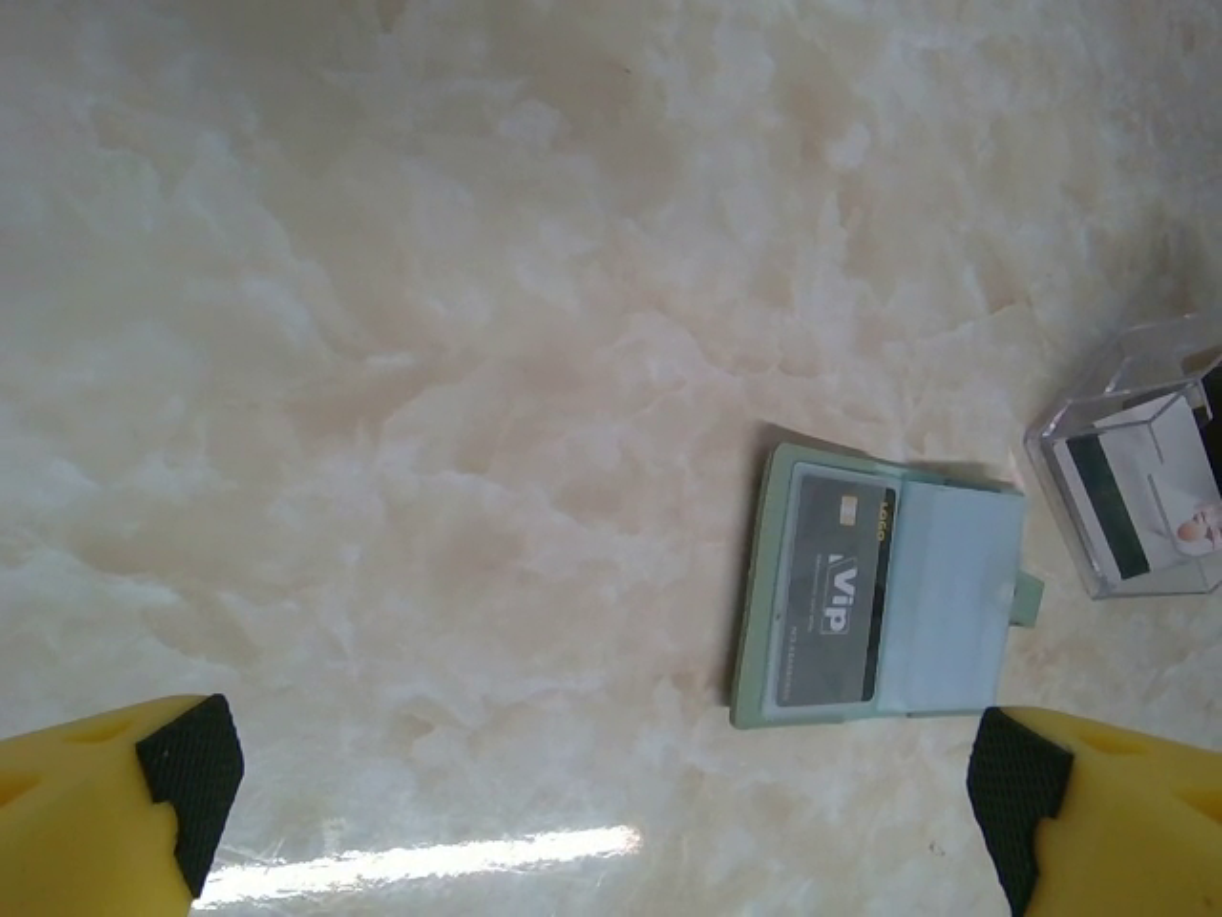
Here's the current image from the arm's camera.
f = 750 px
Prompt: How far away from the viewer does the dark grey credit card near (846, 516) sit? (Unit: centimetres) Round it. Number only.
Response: 29

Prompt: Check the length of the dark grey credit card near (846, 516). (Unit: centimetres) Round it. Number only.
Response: 9

